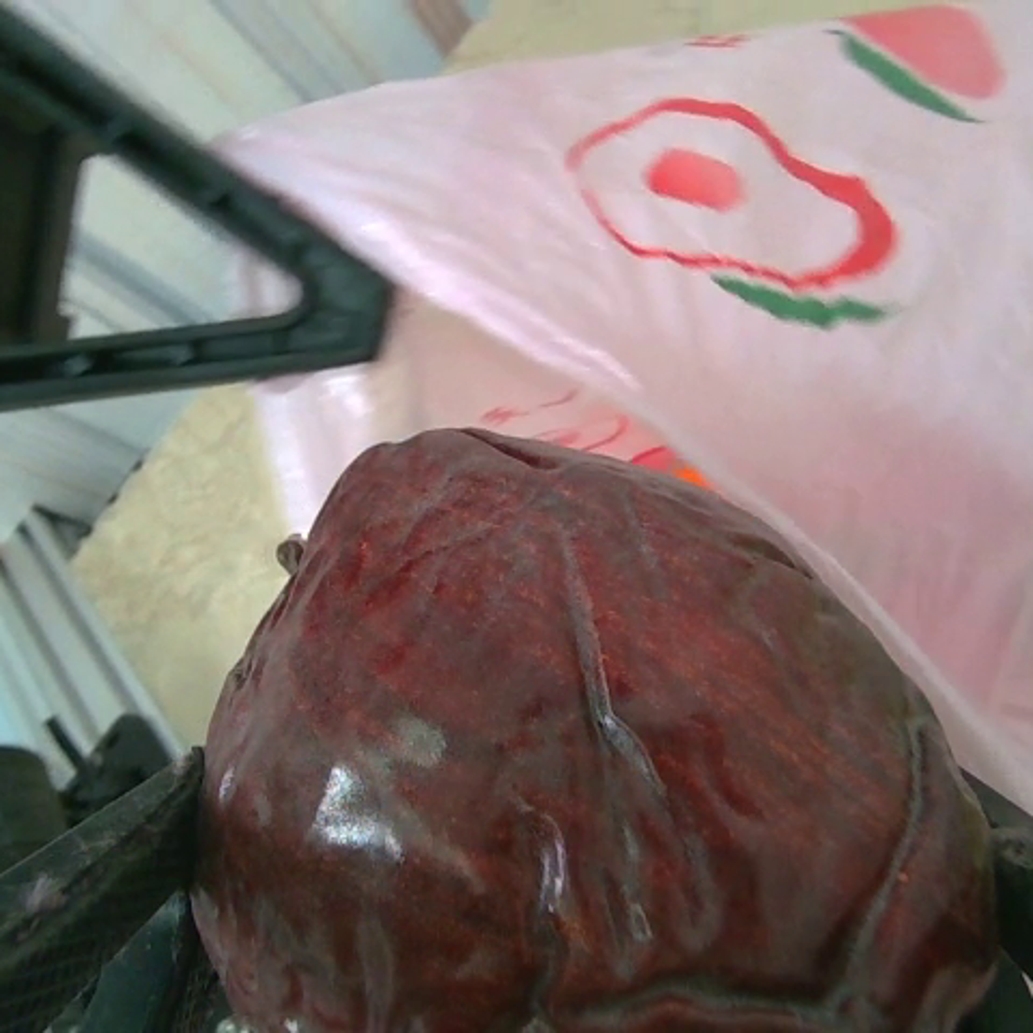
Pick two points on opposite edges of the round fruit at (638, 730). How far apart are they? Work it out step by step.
Physical size ≈ 7.1 cm
Edges: (209, 730), (941, 730)
Apparent size = 941 − 209 = 732 px
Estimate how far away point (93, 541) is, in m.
0.573
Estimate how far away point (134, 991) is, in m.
0.076
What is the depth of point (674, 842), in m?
0.064
